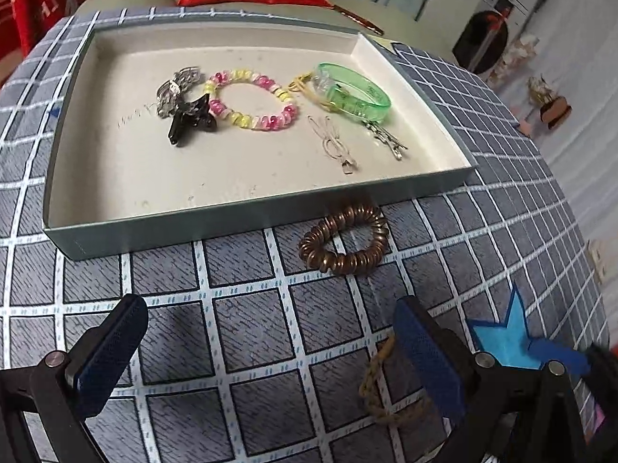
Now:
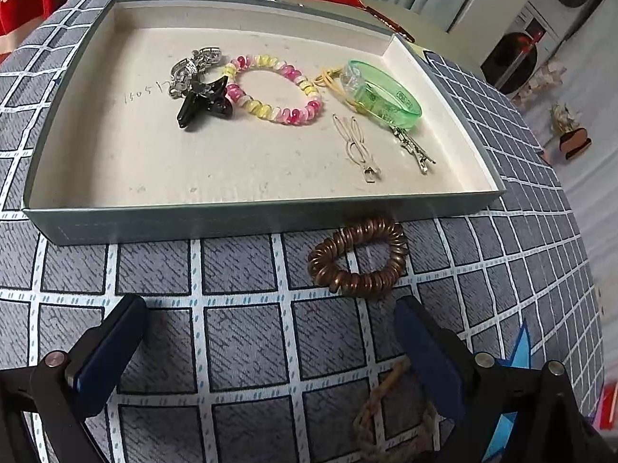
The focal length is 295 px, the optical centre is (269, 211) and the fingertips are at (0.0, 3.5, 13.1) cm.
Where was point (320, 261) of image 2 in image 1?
[309, 247]
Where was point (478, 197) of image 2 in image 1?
[451, 174]
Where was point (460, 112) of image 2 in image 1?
[428, 98]
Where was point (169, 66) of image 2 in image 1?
[154, 89]
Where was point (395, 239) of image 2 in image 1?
[375, 221]
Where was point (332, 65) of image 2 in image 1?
[303, 70]
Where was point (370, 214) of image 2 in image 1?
[350, 201]
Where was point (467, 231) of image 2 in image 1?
[446, 207]
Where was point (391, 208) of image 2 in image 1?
[369, 194]
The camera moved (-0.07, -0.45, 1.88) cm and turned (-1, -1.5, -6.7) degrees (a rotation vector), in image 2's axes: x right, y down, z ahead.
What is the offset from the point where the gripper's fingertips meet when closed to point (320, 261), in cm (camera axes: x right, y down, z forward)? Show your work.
In image 1: (309, 247)
Lens distortion: too large to triangulate
Depth ≈ 13.0 cm
Right of the camera = (x - centre x) × depth / focal length = (320 - 269) × 13.0 / 295 = 2.2 cm
Down from the camera = (y - centre y) × depth / focal length = (261 - 211) × 13.0 / 295 = 2.2 cm
From the fingertips = (right, down, depth) - fingertips = (2.2, 2.2, 13.0) - (0.0, 3.5, 13.1) = (2.2, -1.3, -0.1) cm
Would the fingertips close on that exact spot? maybe
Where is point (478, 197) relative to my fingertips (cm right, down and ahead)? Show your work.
In image 1: (451, 174)
Lens distortion: too large to triangulate
Depth ≈ 16.0 cm
Right of the camera ≈ 13.9 cm
Down from the camera ≈ -1.0 cm
From the fingertips = (right, down, depth) - fingertips = (13.9, -1.0, 16.0) - (0.0, 3.5, 13.1) = (13.9, -4.5, 2.9) cm
Would the fingertips close on that exact spot? no
